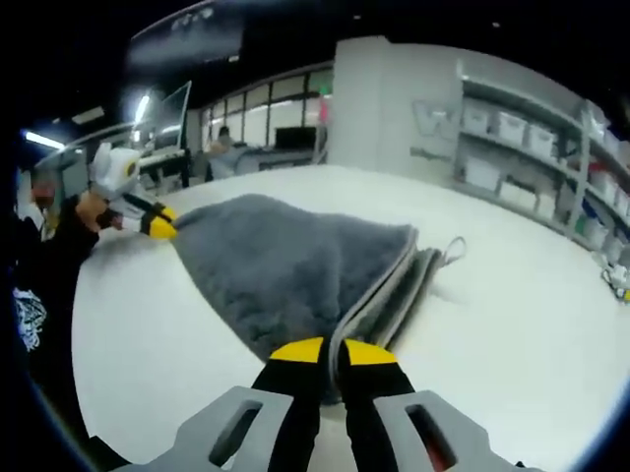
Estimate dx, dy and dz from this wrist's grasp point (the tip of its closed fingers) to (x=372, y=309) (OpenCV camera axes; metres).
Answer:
(0.018, -0.013, 0.005)

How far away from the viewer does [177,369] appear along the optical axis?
0.097 m

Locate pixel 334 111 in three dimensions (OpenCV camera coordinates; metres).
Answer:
(0.076, -1.854, 2.463)

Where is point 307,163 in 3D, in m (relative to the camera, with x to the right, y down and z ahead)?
(-0.289, -1.125, 2.709)

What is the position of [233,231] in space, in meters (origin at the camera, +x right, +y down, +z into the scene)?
(-0.116, -0.017, 0.238)

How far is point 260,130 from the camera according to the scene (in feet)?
13.711

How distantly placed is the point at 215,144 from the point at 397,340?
11.552 ft

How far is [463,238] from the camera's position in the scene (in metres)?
0.333

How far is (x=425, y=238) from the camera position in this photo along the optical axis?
319 mm

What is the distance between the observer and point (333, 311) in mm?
135

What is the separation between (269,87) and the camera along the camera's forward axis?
11.791ft

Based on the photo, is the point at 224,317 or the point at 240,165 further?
the point at 240,165

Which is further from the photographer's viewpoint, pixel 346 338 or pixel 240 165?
pixel 240 165

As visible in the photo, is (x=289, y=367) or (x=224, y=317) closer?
(x=289, y=367)

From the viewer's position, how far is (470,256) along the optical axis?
0.900 feet

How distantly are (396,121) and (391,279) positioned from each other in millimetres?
2768

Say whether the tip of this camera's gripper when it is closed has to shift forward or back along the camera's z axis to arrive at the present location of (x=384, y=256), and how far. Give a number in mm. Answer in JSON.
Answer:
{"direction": "forward", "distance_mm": 43}

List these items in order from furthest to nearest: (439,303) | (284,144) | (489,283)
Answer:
(284,144)
(489,283)
(439,303)

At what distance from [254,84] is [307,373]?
5.530 meters

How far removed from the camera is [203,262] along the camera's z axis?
198mm

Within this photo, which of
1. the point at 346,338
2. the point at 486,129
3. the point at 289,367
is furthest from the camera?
the point at 486,129

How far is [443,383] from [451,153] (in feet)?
8.797

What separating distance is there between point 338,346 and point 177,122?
736 millimetres

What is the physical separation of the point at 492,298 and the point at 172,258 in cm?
39.9

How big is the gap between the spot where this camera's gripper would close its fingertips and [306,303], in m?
0.034

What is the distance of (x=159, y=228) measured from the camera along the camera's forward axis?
0.745 ft

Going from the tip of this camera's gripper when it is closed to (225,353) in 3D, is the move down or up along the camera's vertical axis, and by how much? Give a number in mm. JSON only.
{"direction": "down", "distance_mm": 21}
